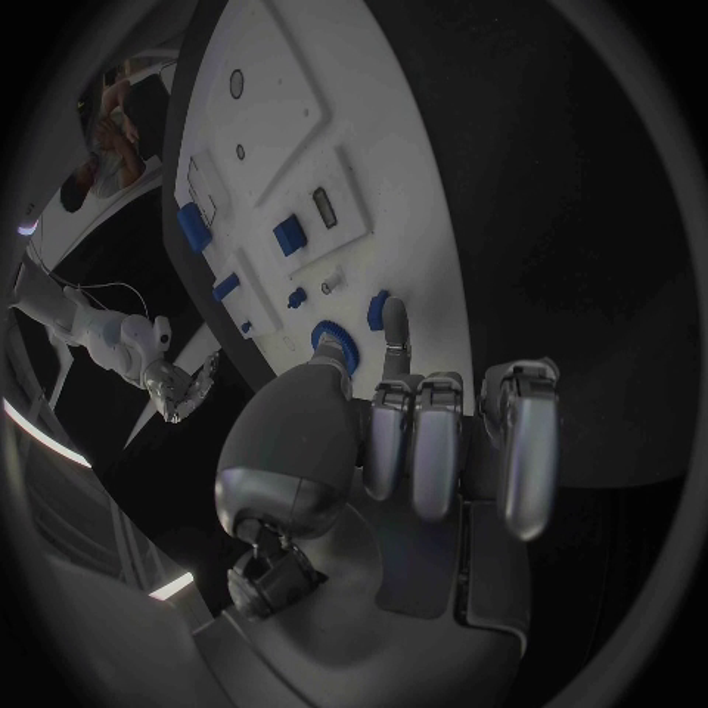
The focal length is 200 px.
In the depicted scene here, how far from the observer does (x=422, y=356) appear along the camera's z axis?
173 millimetres

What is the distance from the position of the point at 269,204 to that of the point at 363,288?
11.3cm

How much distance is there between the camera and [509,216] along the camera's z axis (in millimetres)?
83

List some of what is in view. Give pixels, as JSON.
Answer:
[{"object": "small blue peg", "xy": [378, 311]}]

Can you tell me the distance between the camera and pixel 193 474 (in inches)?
38.08

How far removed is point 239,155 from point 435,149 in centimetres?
16.5

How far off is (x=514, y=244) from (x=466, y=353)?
0.251 feet

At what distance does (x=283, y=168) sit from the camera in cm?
12.4

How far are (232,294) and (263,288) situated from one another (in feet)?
0.28

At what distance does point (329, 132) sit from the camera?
9.9cm

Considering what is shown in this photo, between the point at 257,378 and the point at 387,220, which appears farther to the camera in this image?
the point at 257,378

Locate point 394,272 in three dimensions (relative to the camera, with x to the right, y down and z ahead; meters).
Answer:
(0.027, -0.049, 0.141)

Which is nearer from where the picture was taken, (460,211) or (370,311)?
(460,211)

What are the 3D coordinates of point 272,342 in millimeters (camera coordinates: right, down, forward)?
(-149, -17, 331)

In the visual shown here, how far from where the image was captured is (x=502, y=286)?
0.354 feet

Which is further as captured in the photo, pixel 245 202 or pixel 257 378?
pixel 257 378

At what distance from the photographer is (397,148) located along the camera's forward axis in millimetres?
90

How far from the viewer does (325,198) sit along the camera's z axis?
122 mm
